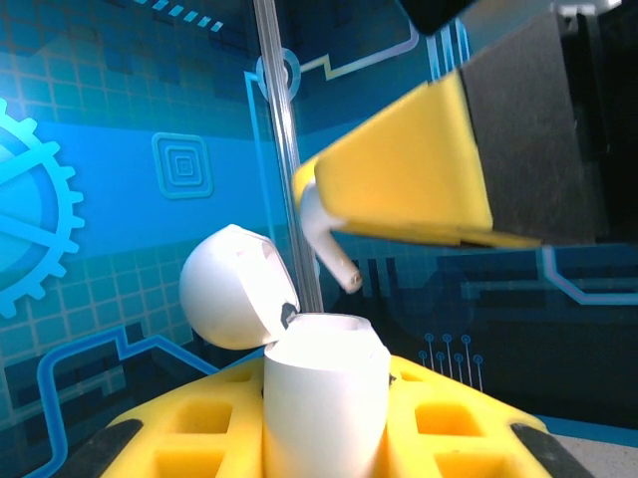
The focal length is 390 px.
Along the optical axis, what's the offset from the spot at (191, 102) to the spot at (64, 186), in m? roughly -0.191 m
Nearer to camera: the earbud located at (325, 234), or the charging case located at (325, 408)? the charging case
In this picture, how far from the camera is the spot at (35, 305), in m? roughly 0.487 m
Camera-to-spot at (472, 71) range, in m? roughly 0.083 m
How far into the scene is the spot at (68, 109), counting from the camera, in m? roughly 0.541 m
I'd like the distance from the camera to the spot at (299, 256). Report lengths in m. roughly 0.909 m
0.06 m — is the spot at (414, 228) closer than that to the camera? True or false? false
